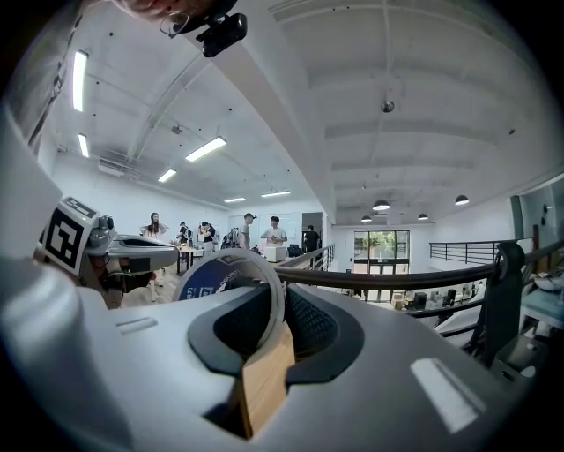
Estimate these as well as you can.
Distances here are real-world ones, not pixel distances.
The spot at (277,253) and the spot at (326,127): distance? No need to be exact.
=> 10 ft.
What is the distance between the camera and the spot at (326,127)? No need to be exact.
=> 9 ft.
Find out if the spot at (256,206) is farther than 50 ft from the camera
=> No.
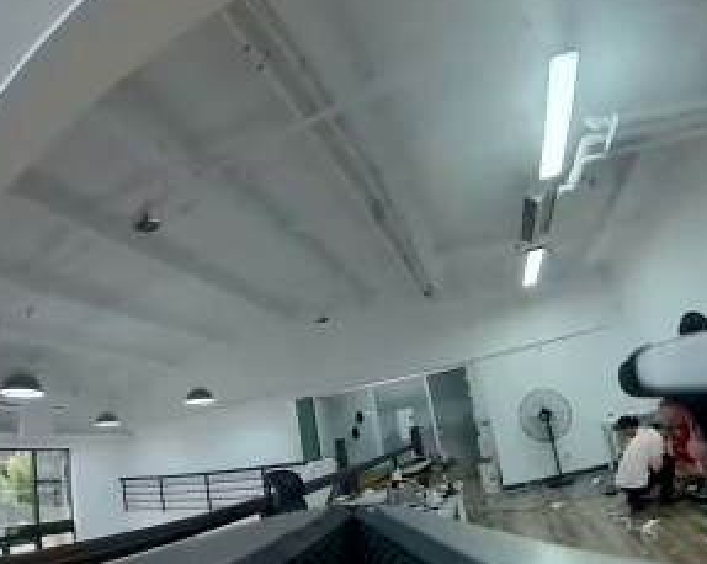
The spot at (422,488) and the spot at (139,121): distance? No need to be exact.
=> 11 ft.
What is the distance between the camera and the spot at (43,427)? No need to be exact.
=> 18 ft.
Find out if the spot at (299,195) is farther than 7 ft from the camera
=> Yes.
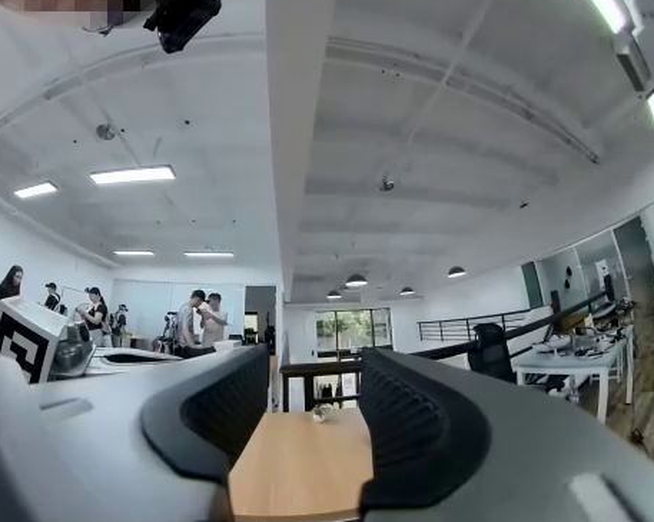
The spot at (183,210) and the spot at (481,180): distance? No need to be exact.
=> 21 ft.
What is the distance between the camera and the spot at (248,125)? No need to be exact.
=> 8 ft.
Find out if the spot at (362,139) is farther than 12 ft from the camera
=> No.
